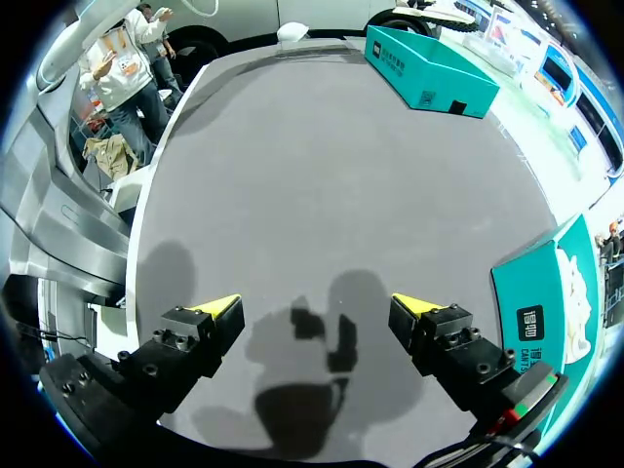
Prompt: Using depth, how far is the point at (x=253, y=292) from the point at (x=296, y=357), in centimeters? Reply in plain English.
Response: I get 10.2 cm.

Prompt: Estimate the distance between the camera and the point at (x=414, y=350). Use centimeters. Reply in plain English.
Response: Somewhere near 7.1 cm.

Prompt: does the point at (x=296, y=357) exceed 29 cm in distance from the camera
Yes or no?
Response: No.

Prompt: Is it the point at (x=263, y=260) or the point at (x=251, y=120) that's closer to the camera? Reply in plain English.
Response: The point at (x=263, y=260) is nearer the lens.

